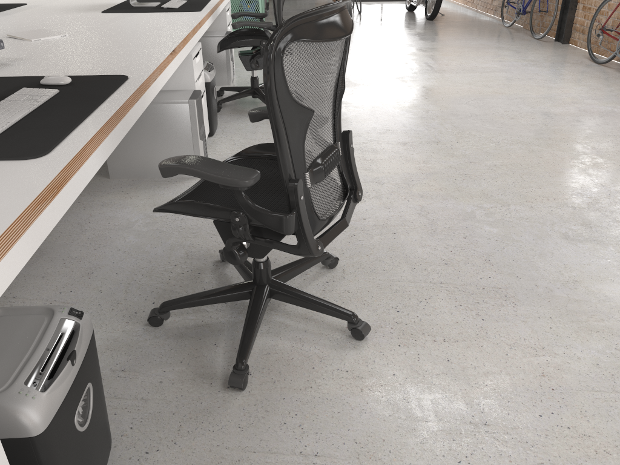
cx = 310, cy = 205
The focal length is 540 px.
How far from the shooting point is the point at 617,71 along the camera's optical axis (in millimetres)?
5439

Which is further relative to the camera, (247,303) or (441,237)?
(441,237)

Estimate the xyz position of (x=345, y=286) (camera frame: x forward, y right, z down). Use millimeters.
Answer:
(2121, 140, 322)

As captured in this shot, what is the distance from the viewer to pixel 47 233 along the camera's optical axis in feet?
3.72

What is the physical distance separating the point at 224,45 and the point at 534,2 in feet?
16.1

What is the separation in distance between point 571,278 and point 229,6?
4231mm

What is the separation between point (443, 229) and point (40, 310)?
1.80 metres

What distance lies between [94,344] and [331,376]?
0.73 meters

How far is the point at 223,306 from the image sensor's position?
6.61ft

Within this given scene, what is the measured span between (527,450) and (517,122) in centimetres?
298

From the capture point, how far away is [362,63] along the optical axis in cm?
583

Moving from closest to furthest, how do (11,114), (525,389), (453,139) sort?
1. (11,114)
2. (525,389)
3. (453,139)

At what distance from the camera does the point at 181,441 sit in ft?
4.84

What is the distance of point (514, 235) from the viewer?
2.47 metres

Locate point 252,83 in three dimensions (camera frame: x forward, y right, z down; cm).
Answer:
(437, -47, -99)

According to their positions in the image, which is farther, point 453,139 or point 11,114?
point 453,139

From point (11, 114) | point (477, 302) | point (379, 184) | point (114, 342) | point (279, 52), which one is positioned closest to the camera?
point (279, 52)

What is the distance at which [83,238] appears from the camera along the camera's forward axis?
2.47m

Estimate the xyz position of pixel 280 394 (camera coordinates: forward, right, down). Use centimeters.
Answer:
(162, -9, 57)

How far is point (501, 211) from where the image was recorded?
106 inches

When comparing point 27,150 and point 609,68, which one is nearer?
point 27,150

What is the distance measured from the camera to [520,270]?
2218mm

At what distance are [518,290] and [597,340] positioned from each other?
0.33 metres
